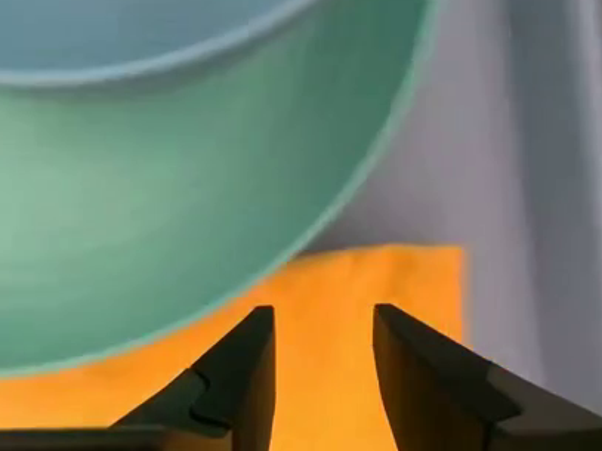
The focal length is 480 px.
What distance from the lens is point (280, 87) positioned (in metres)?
0.15

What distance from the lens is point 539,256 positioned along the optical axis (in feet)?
0.53

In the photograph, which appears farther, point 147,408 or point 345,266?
point 345,266

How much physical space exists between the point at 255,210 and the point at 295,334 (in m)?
0.04

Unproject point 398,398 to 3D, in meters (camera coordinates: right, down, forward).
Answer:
(0.018, 0.032, 0.089)

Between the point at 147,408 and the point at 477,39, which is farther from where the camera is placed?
the point at 477,39

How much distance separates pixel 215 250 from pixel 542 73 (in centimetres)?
11.6

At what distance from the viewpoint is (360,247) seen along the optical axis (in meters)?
0.16

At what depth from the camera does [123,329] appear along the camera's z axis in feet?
0.44

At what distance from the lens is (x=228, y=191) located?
15.1cm

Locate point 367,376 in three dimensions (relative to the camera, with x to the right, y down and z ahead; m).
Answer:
(0.022, 0.051, 0.162)

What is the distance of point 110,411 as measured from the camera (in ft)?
0.48

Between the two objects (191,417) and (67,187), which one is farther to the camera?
(67,187)

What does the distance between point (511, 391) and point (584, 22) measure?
0.13 meters

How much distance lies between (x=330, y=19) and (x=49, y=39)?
0.281 feet

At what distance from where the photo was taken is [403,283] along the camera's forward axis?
0.528 feet

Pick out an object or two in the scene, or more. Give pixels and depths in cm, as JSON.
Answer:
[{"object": "orange napkin", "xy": [326, 408], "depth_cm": 16.0}]

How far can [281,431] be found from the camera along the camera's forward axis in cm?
15.7
